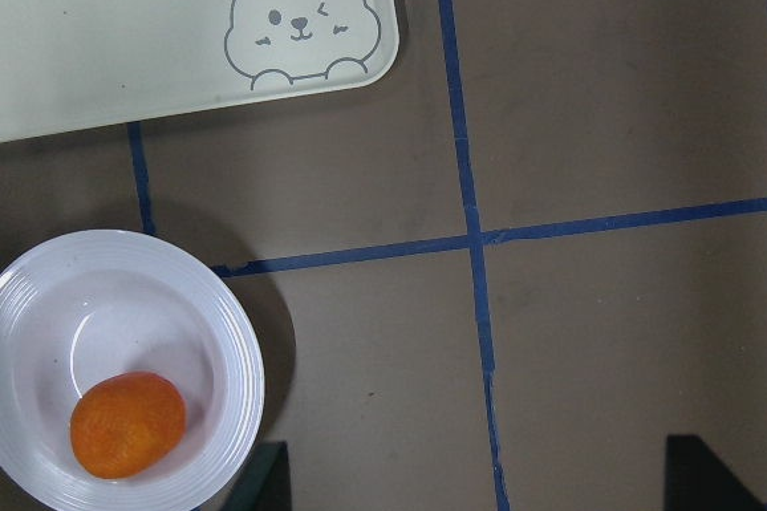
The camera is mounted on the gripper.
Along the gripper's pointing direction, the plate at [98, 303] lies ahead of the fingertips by 30.7 centimetres.
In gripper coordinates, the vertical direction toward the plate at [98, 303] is down.
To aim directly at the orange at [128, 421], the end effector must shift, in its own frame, down.
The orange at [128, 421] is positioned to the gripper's left.
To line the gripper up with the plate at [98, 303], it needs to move 26.3 centimetres to the left.
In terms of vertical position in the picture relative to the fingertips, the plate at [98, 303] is further up.
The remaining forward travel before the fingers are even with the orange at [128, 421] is 25.2 centimetres.
